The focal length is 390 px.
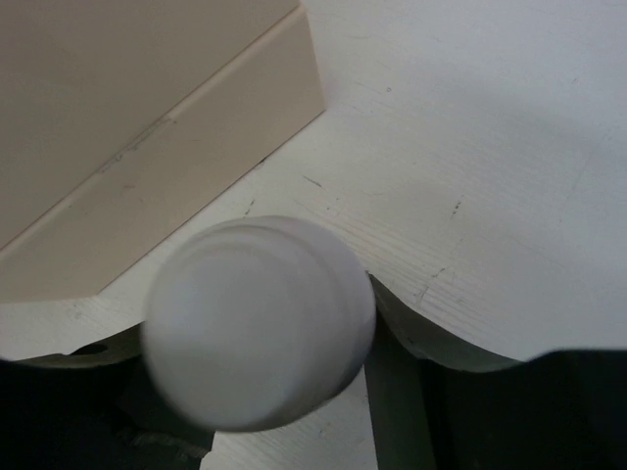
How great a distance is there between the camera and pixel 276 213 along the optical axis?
8.23 inches

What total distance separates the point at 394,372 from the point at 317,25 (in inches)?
8.08

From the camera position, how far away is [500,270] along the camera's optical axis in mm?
190

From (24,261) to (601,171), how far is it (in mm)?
264

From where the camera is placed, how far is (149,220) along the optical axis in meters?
0.186

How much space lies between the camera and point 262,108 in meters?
0.170

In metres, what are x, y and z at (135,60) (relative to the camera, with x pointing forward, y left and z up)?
(0.109, 0.051, 0.052)

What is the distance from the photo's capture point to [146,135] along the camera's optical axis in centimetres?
13.6

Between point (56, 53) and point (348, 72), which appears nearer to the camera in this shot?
point (56, 53)

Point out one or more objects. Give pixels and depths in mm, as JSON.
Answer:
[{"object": "white bottle", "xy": [258, 319], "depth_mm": 80}]

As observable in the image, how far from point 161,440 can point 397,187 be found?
0.530 ft

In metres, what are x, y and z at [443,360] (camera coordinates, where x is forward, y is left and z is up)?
(0.069, -0.023, -0.022)

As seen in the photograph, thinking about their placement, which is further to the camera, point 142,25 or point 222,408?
point 142,25

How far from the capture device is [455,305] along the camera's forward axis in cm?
19.1

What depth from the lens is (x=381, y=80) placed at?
0.695ft

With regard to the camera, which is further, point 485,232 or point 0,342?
point 0,342

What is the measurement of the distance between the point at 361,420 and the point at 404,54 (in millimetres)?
196

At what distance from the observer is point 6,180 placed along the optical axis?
0.113 meters
